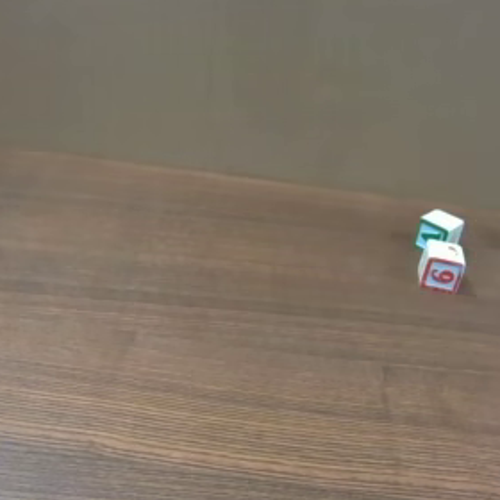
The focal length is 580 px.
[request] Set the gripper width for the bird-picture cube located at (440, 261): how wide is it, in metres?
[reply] 0.035 m
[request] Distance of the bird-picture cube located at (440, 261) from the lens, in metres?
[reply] 0.461 m
